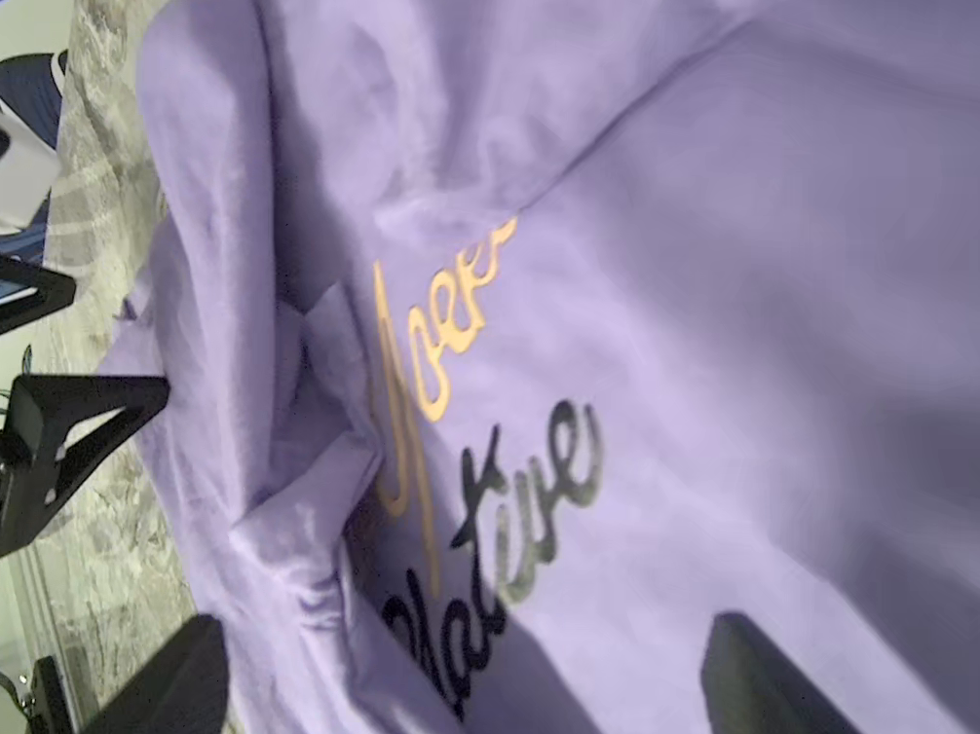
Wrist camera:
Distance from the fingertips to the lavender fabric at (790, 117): 3 inches.
